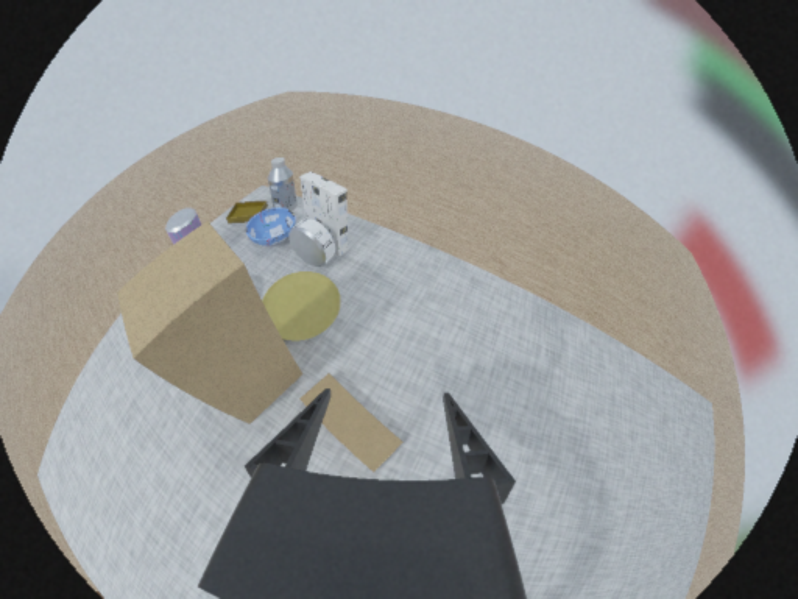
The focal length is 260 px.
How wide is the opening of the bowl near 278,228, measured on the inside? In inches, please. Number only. 3.9
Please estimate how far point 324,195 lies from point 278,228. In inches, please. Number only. 7.2
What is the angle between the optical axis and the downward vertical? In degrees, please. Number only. 36
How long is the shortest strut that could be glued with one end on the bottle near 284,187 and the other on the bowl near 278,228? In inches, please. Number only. 1.0
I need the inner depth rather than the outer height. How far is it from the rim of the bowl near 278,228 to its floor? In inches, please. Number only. 1.3
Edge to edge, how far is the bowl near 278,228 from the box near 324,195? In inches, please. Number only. 0.9
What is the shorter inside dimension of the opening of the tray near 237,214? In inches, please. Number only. 2.4
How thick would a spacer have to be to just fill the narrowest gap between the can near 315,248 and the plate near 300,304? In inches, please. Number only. 0.5
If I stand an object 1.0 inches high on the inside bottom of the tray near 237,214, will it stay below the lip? No
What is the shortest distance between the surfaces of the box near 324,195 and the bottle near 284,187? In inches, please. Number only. 3.8
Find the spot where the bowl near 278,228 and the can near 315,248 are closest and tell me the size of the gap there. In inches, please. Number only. 1.1
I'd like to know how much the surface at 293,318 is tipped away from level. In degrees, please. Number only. 0
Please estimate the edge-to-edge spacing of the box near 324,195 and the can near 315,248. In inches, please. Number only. 0.5
